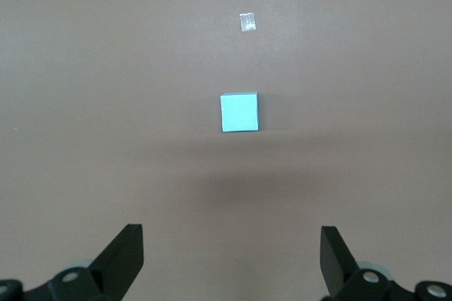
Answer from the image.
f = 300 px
Q: how far is the sky-blue block away from the gripper tips
A: 33.5 cm
